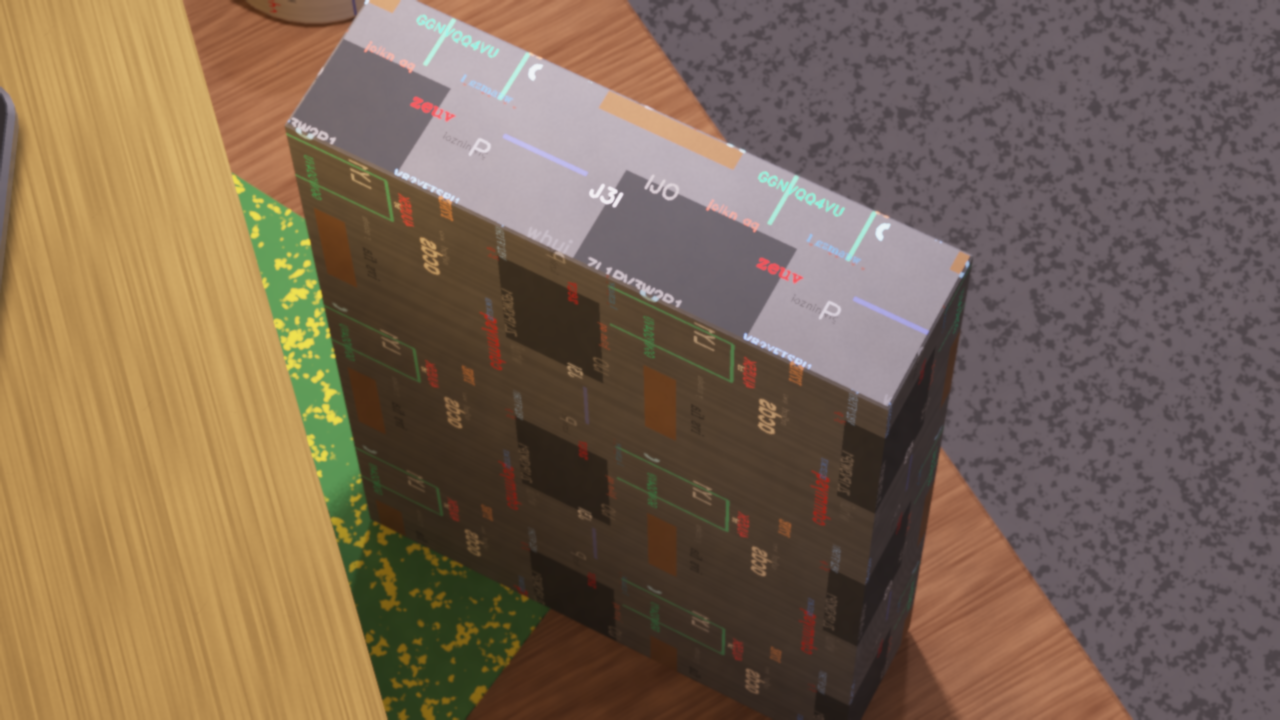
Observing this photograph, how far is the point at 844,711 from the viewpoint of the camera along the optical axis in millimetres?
1145

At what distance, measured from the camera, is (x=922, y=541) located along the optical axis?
1125mm

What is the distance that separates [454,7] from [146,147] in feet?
1.68

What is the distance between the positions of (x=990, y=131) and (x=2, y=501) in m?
1.28

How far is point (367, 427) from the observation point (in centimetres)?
114.2

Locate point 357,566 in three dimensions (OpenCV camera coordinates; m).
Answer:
(-0.102, 0.075, 1.218)

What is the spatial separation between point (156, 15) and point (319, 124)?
0.13 metres

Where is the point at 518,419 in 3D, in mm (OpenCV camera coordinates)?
(-39, 19, 1065)

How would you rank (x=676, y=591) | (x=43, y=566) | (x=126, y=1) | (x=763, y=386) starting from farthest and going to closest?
1. (x=676, y=591)
2. (x=763, y=386)
3. (x=126, y=1)
4. (x=43, y=566)

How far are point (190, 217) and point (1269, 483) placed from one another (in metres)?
1.19

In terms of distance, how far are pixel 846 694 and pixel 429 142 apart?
0.28 metres

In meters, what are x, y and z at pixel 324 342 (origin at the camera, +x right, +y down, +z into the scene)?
(-0.118, -0.007, 1.256)

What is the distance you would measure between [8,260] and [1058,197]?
1.24 metres

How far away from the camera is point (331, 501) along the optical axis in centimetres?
122.9

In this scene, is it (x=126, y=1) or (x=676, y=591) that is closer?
(x=126, y=1)

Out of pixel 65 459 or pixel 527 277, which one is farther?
pixel 527 277

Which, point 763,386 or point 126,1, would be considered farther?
point 763,386

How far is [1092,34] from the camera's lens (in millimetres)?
2028

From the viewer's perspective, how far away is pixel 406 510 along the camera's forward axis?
3.924ft

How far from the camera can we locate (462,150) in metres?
0.96

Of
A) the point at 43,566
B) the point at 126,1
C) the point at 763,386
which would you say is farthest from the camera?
the point at 763,386

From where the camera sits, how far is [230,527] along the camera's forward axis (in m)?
0.77

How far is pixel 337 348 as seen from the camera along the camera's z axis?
1.09 metres
